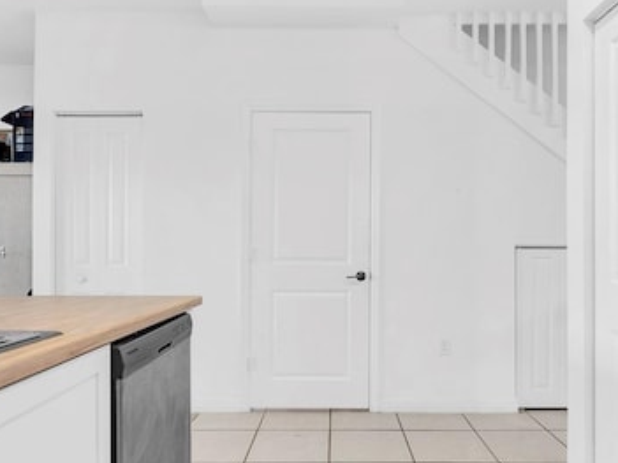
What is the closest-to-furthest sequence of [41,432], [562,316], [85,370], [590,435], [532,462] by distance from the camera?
[41,432]
[85,370]
[590,435]
[532,462]
[562,316]

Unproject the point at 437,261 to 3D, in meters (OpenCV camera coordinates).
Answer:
(0.93, 0.22, 4.28)

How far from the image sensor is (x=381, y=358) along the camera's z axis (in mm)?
4270

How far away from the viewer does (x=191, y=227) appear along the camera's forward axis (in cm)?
439

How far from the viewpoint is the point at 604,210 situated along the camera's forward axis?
2.33m

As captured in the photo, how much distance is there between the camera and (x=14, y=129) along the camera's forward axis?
473cm

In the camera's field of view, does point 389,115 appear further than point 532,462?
Yes

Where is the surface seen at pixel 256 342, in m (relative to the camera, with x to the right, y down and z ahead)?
(-0.37, 0.81, 4.35)

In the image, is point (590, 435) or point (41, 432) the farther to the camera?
point (590, 435)

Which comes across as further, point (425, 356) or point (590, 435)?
point (425, 356)

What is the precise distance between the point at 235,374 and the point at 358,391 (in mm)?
895

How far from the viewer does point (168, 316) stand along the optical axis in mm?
2098

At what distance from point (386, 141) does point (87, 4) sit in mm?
2255

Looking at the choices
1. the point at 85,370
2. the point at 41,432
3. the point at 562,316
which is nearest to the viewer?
the point at 41,432

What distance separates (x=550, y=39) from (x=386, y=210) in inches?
71.5

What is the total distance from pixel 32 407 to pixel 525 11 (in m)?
4.18

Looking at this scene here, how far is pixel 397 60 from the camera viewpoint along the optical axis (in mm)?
4335

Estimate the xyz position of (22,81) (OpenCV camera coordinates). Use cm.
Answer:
(-256, -134, 562)

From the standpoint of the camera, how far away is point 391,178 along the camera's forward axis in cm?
431

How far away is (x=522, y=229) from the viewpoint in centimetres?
424

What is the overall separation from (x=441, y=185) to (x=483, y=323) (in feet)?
3.39

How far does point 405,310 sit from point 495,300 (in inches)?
25.5

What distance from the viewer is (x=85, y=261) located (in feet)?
14.7
